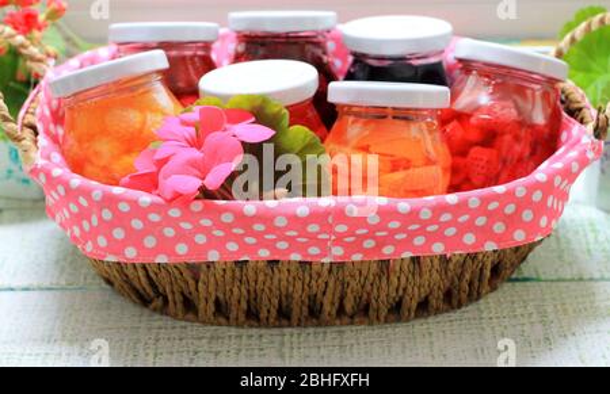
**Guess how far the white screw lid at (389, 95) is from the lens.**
Along the camera's viewing axis, the white screw lid at (389, 95) is 0.67 m out.

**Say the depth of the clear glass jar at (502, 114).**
The distance between the lens and the clear glass jar at (502, 114) is 0.72 m.

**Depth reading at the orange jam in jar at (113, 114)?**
The range from the camera to the orange jam in jar at (113, 114) is 0.71 m.

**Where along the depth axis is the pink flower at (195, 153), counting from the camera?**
The image puts the pink flower at (195, 153) at a depth of 0.65 m.

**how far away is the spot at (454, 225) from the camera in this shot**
The estimated depth of the spot at (454, 225) from the camera is 0.65 m.

